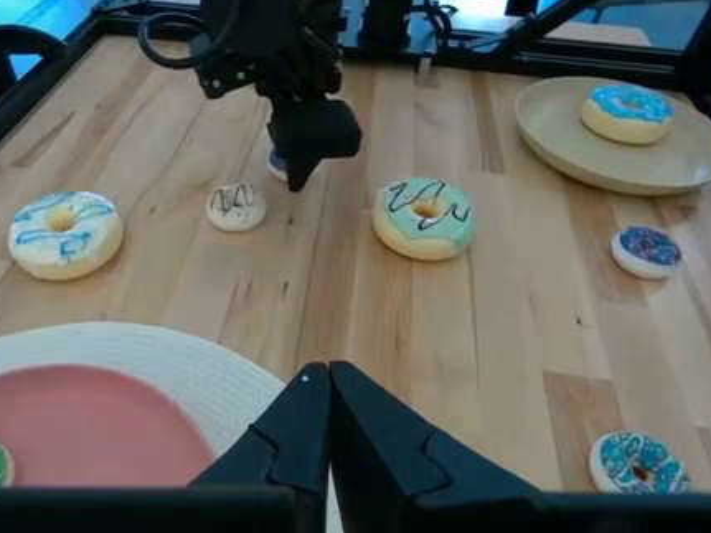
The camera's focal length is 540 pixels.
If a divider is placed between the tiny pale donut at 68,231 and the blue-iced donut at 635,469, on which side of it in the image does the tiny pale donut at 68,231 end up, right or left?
left
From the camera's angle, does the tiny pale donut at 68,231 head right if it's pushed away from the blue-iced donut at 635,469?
no
